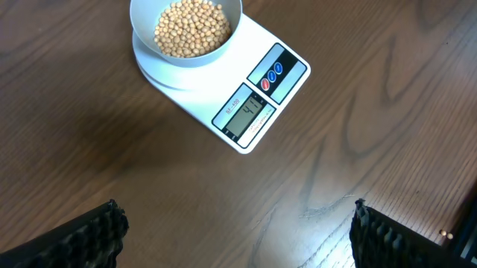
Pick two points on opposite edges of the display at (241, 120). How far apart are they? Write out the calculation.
True span: about 5.1 cm
Edges: (232, 132), (256, 101)
Span in the image = sqrt((256 - 232)^2 + (132 - 101)^2) = 39 px
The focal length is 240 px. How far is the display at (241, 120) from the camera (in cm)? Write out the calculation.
Depth = focal length * true span / span in the image = 240 * 5.1 / 39 = 31.4 cm
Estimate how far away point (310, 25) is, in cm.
35.6
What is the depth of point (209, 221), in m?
0.298
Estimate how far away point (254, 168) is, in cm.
31.3
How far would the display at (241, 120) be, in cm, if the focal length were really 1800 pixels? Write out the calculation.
Depth = focal length * true span / span in the image = 1800 * 5.1 / 39 = 235.4 cm
